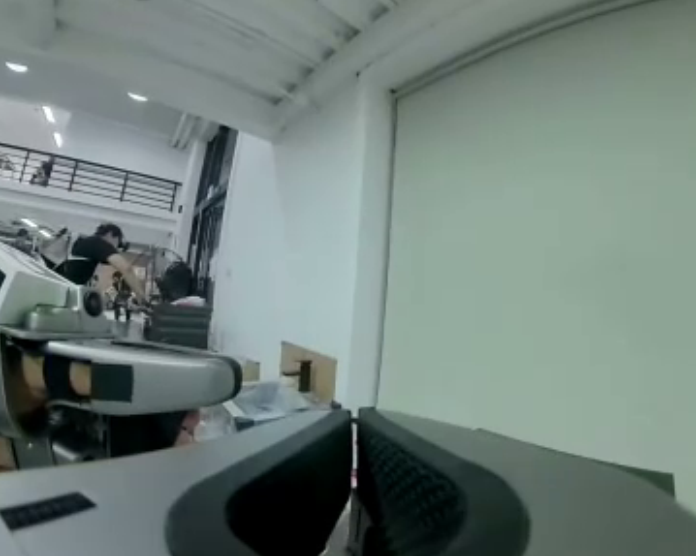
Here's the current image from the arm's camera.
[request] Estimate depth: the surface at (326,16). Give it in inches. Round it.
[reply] I'd say 54 inches.
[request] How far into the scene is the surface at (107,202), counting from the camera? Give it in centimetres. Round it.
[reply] About 560 centimetres from the camera.
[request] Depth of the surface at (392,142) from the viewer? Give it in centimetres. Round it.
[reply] The camera is 159 centimetres from the surface at (392,142).
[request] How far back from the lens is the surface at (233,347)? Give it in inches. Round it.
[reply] It's about 103 inches away.
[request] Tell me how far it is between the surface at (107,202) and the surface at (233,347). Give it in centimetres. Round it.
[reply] Approximately 594 centimetres.
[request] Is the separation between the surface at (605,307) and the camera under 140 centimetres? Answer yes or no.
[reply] Yes
